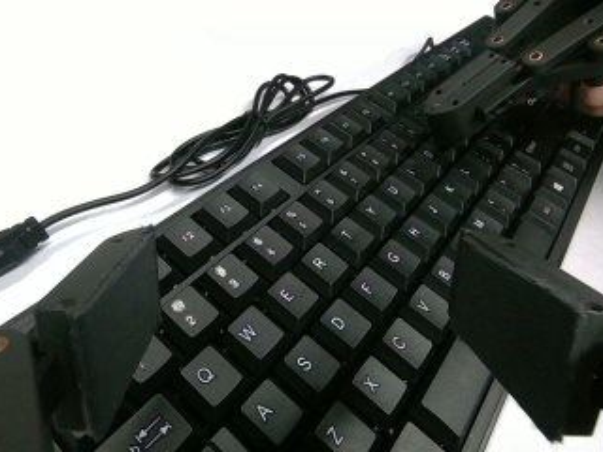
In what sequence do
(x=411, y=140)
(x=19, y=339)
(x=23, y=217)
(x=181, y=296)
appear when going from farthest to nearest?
(x=411, y=140) > (x=23, y=217) > (x=181, y=296) > (x=19, y=339)

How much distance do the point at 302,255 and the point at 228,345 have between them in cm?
4.6

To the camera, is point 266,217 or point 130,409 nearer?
point 130,409

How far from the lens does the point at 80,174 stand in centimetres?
17.9

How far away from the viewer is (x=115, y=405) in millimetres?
74

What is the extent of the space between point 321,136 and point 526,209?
4.20 inches

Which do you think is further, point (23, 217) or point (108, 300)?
point (23, 217)

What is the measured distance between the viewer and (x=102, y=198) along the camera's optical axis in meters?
0.161

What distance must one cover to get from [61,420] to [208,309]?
0.213ft

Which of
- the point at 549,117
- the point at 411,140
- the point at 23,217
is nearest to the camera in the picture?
the point at 23,217

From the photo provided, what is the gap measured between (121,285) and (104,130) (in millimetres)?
153

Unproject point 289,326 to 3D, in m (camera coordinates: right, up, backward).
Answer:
(-0.004, -0.033, -0.135)

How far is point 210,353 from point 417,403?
65 mm

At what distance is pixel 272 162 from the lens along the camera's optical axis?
184mm

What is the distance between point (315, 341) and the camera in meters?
0.134

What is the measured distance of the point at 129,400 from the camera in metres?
0.109

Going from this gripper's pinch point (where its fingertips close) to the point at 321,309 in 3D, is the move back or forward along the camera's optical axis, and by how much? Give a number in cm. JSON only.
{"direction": "forward", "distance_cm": 2.9}

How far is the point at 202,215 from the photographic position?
0.153m

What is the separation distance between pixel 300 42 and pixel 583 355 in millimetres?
285

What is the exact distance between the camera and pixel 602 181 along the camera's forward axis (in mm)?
260

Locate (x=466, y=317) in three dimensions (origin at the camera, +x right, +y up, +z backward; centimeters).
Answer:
(3.7, -2.1, -9.5)

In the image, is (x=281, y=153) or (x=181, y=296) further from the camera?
(x=281, y=153)

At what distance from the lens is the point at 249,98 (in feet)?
0.800

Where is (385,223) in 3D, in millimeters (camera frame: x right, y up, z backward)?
(34, 1, -171)

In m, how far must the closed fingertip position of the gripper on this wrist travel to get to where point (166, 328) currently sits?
0.050

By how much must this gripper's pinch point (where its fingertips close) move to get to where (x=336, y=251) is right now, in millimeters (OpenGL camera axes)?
(13, -2, -46)

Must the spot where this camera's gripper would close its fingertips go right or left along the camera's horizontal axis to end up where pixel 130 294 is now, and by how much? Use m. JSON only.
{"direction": "left", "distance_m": 0.035}
